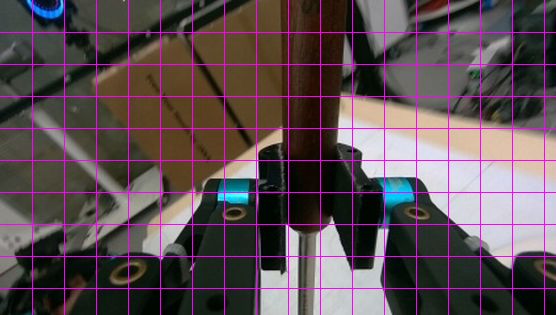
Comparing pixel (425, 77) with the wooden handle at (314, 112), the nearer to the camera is the wooden handle at (314, 112).
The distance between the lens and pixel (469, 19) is 2.26 metres.
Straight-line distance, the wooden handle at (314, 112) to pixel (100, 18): 2.69 metres.
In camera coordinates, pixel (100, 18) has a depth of 2.15 metres.
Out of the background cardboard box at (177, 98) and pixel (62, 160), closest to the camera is the background cardboard box at (177, 98).
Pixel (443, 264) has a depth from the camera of 0.05 metres.
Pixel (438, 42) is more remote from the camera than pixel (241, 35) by 0.29 metres.
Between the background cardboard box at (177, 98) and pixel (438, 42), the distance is 2.00 metres.
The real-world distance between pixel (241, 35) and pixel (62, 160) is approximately 1.86 metres.
